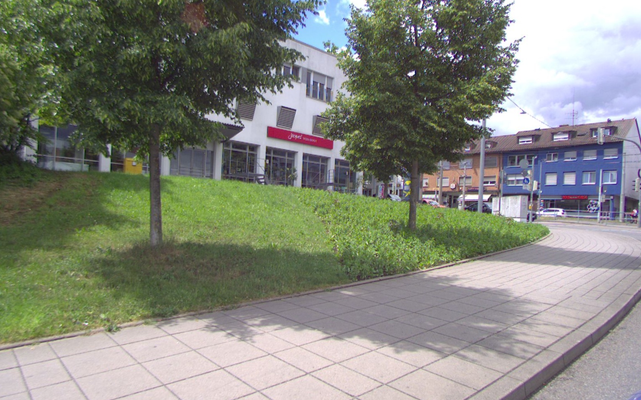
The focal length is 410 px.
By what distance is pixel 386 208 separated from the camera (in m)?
16.6

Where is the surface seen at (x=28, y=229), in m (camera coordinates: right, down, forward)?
(-5.85, 0.57, 7.87)

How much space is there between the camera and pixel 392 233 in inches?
450

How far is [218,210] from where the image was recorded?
12231 millimetres

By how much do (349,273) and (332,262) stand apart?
2.40ft

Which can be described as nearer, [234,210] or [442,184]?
[234,210]

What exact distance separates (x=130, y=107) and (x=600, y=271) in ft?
30.9

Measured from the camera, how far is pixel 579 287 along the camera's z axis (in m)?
7.18

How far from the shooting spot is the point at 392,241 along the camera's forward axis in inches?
408

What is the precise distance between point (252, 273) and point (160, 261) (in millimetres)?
1520

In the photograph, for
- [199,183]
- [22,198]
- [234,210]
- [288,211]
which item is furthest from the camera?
[199,183]

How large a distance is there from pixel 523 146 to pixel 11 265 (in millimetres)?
66650

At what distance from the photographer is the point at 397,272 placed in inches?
308

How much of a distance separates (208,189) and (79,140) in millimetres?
10147

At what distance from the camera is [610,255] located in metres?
11.6

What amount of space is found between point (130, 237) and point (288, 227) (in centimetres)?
479

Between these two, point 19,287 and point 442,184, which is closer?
point 19,287

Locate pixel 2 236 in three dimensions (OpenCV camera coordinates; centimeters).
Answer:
(-566, 63, 695)

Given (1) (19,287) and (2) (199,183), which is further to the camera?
(2) (199,183)

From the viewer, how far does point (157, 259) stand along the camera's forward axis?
655 centimetres

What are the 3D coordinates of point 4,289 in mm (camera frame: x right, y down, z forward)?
(-3781, 1028, 4654)

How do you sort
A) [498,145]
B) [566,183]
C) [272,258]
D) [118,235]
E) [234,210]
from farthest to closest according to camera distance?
[498,145]
[566,183]
[234,210]
[118,235]
[272,258]

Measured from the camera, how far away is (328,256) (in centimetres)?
826
